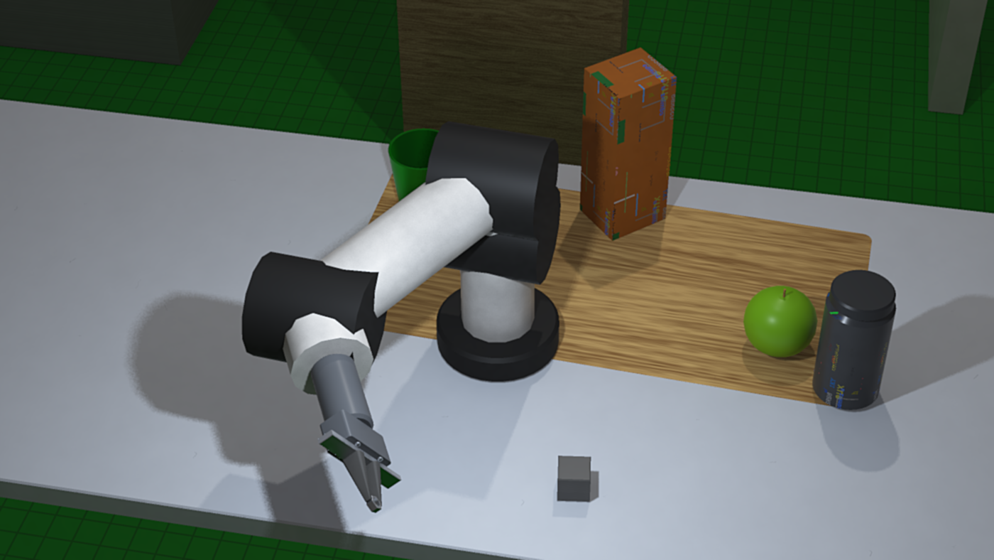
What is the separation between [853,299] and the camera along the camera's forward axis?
1.693 metres

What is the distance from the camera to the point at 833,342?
172.1 cm

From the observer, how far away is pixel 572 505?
1.682 metres

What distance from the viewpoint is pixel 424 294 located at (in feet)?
6.289

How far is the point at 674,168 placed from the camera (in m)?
3.603

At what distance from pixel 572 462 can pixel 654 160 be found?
42.5 centimetres

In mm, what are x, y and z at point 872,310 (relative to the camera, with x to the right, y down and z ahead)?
(374, 31, 1681)

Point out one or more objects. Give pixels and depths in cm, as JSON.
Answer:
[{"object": "box", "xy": [626, 142], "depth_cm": 189.6}, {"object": "block", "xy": [574, 478], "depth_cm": 166.5}]

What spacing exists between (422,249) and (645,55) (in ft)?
1.425

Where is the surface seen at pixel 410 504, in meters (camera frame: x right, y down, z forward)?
(-0.087, 0.224, 1.685)

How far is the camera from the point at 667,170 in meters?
1.963

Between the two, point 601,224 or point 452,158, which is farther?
point 601,224

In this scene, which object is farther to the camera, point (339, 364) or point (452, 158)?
point (452, 158)

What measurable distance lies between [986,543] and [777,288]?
1.142 feet

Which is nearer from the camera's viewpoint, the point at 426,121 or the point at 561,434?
the point at 561,434

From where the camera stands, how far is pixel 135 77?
3.867 meters

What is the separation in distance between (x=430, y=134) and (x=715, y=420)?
0.492 metres

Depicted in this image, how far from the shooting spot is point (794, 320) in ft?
5.869
